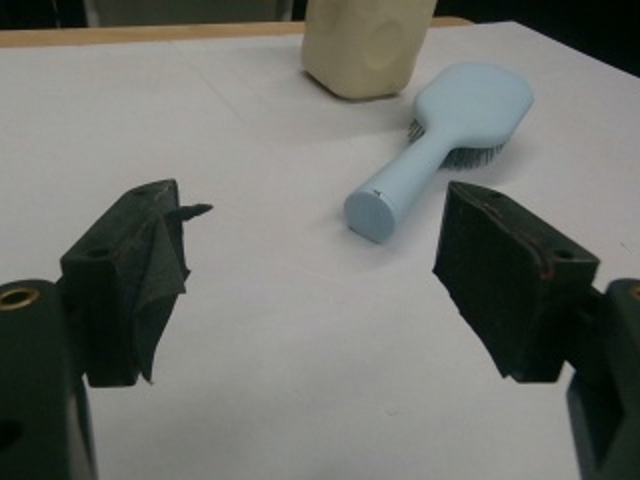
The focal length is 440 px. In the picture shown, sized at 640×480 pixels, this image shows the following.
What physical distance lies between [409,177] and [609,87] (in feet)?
1.353

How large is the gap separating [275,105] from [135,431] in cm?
26.2

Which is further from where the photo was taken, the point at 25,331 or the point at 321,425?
the point at 321,425

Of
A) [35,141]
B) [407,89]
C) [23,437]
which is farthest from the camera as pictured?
[407,89]

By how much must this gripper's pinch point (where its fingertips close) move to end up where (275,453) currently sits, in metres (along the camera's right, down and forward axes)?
(-0.013, 0.078, 0.041)

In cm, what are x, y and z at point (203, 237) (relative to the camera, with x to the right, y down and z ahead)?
(-6.0, -0.2, 21.8)

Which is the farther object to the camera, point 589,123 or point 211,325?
point 589,123

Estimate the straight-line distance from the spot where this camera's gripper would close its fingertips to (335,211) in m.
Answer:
0.148

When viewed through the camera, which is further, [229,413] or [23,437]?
[229,413]

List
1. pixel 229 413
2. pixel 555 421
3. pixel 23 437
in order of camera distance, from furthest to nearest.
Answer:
pixel 555 421, pixel 229 413, pixel 23 437

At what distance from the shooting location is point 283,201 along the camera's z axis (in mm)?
252

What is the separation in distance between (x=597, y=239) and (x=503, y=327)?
0.238 metres

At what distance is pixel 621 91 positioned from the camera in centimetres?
51.1

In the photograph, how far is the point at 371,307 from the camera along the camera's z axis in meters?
0.206

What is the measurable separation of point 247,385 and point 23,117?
0.772 feet

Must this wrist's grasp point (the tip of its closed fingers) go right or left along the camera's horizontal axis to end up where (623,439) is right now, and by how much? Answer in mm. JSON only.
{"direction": "right", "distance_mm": 44}

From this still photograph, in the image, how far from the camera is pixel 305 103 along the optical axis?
351mm

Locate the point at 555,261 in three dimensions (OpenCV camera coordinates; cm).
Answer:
(4.0, 0.4, 7.8)

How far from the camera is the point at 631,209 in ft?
1.043

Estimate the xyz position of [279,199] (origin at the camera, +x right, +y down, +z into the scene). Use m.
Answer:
(-0.024, -0.024, 0.253)

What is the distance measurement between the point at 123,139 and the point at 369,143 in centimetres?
17.0

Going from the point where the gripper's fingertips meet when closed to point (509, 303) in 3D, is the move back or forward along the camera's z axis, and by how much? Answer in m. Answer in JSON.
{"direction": "back", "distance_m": 0.020}

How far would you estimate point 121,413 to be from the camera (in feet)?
0.483

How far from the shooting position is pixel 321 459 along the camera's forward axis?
5.92 inches

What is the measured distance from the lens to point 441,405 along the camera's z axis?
0.576 feet

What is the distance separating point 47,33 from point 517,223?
0.492 metres

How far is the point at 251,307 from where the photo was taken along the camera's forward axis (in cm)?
19.2
